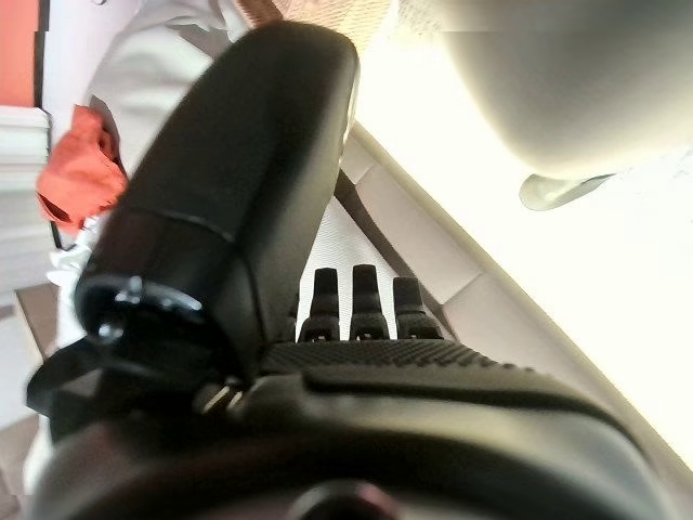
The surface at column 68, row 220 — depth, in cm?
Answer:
~53.3 cm
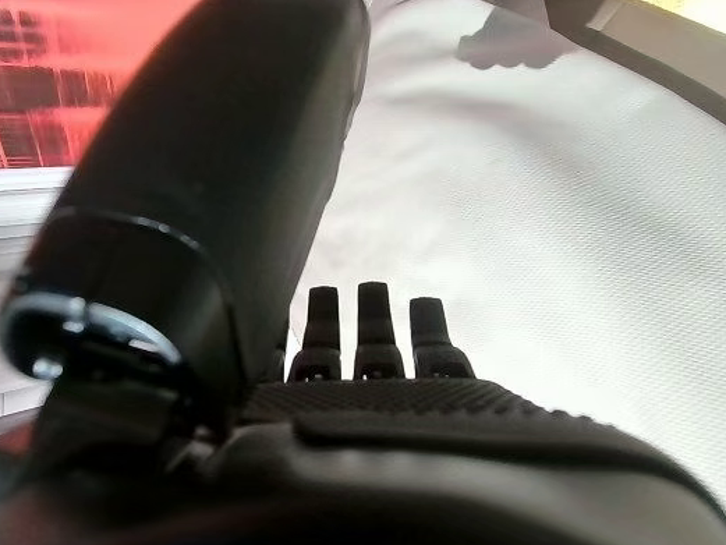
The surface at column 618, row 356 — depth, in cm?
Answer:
~32.7 cm
